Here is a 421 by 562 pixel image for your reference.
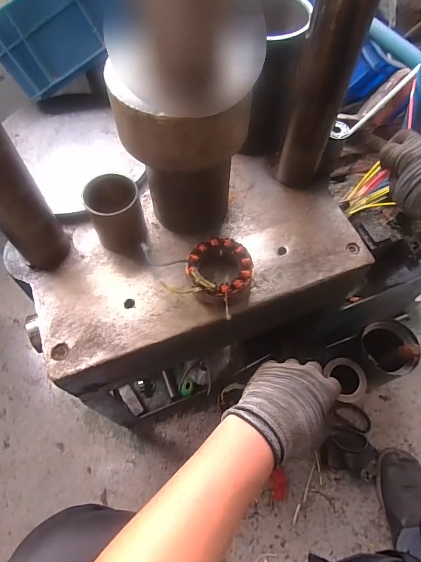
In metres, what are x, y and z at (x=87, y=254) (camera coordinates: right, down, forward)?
(-0.175, -0.038, 0.513)

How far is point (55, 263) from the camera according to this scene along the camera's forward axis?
0.497 m

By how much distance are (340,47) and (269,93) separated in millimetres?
162

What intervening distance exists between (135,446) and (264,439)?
563mm

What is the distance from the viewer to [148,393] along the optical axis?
0.845m

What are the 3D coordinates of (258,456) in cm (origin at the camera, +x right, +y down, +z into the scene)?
(4.3, 15.6, 32.2)

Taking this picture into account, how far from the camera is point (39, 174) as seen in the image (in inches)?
21.98

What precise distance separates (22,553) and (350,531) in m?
0.659

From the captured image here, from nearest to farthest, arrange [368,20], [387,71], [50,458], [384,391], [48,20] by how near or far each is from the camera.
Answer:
[368,20] → [48,20] → [387,71] → [50,458] → [384,391]

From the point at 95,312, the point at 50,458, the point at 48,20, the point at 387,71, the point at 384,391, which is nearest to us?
the point at 95,312

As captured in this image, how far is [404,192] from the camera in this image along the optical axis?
1.539 feet

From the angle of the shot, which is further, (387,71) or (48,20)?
(387,71)

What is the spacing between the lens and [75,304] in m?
0.477

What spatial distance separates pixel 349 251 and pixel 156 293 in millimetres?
284

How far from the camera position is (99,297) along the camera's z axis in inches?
18.97

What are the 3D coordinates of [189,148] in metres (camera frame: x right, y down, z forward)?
(-0.021, -0.130, 0.355)

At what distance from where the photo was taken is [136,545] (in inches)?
11.09

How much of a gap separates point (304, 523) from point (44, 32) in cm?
99.9

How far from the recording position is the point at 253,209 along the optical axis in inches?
21.71

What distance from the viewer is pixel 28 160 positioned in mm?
567

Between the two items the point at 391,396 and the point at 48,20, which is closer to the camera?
the point at 48,20

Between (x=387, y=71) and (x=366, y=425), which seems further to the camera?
(x=366, y=425)

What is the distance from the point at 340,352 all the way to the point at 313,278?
1.502 feet
